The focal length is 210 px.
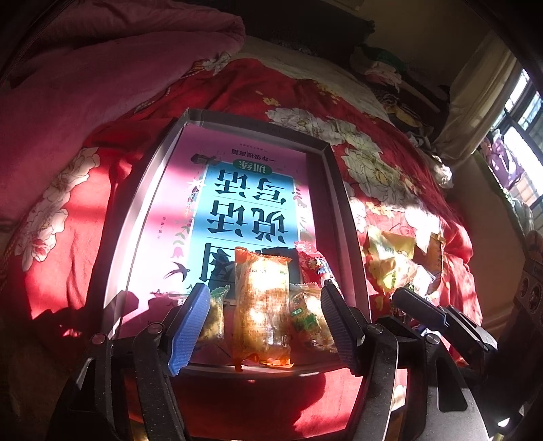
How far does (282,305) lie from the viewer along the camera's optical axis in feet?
0.52

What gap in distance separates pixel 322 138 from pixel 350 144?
0.06 m

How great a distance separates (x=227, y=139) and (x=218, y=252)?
16.7cm

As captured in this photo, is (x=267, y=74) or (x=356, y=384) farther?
(x=267, y=74)

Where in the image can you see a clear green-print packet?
(305,319)

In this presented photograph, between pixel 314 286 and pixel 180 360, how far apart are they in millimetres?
124

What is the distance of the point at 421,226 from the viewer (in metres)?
0.30

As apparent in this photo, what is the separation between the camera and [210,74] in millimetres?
371

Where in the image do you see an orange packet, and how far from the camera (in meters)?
[263,305], 0.153 meters

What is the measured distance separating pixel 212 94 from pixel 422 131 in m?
1.75

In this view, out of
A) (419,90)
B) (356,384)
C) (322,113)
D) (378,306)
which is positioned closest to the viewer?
(356,384)

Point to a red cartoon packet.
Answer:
[311, 263]

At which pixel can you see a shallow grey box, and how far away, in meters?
(334, 176), 0.271 meters

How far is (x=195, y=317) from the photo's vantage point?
0.304 feet

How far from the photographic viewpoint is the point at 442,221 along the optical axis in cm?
31.8

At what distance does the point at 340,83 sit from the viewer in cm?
80.2

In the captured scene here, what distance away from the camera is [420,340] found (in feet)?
0.20

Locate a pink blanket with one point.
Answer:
(102, 85)

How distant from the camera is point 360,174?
0.33 meters

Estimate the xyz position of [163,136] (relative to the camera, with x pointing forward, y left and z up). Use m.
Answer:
(0.220, 0.129, 0.120)

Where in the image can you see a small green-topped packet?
[214, 317]

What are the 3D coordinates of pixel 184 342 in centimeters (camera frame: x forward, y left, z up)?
(7.6, 3.5, -4.7)

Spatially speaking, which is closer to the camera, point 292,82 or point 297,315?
point 297,315
